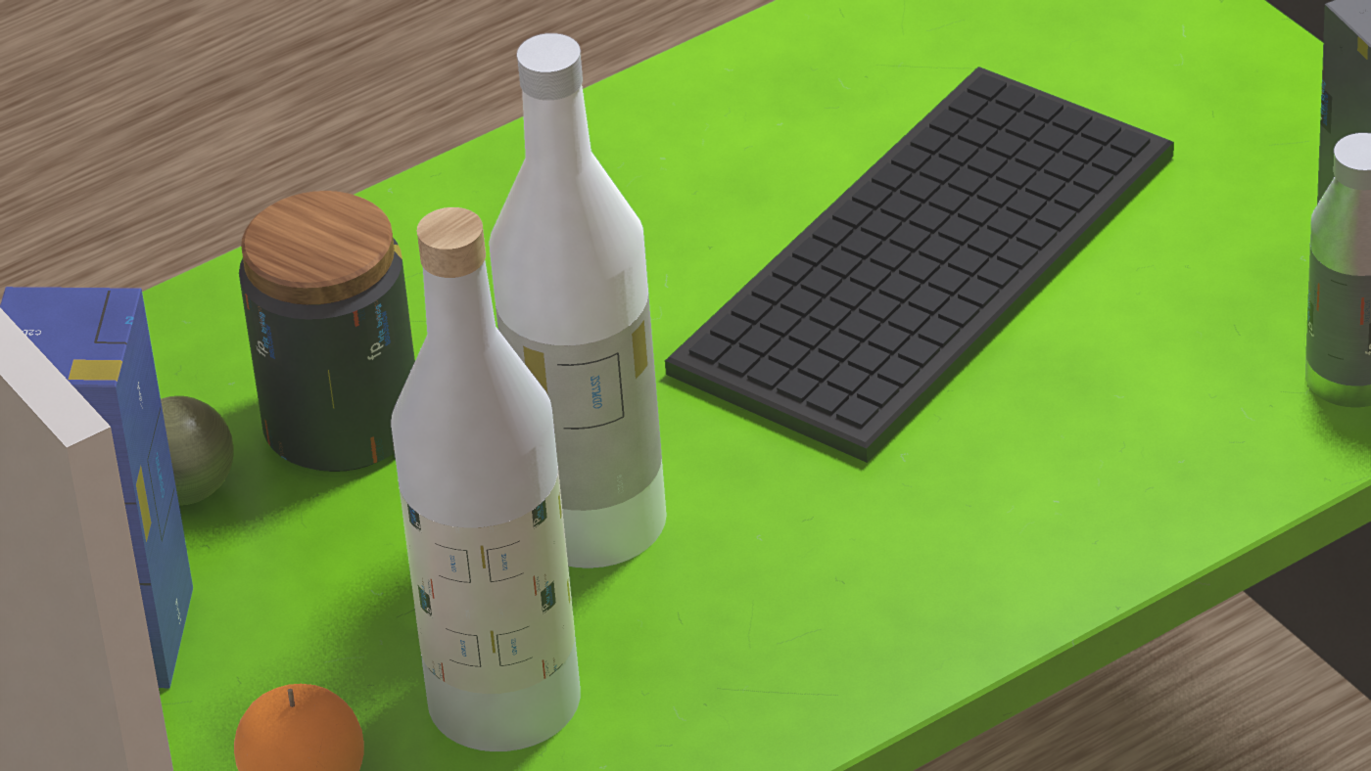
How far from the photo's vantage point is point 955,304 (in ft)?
8.361

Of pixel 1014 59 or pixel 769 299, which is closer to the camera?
pixel 769 299

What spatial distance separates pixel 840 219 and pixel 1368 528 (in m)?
0.679

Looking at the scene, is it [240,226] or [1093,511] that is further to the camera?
[240,226]

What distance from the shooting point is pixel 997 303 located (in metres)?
2.552

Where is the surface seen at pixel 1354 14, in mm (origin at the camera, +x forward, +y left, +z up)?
(2465, -345, 192)

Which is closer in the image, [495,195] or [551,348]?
[551,348]

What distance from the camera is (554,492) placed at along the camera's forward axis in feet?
7.427

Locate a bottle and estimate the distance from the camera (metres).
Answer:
(581, 314), 2.325 metres

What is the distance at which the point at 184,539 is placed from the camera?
95.17 inches

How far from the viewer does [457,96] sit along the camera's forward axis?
3.806 meters

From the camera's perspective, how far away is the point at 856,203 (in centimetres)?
261.8

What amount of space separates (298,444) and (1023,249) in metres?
0.409

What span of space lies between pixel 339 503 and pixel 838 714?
12.06 inches

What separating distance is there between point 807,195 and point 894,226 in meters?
0.072

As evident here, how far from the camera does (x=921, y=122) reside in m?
2.673

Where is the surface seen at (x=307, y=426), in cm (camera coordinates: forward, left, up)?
(247.5, 19.6, -2.1)

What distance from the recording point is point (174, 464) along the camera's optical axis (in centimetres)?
245.1
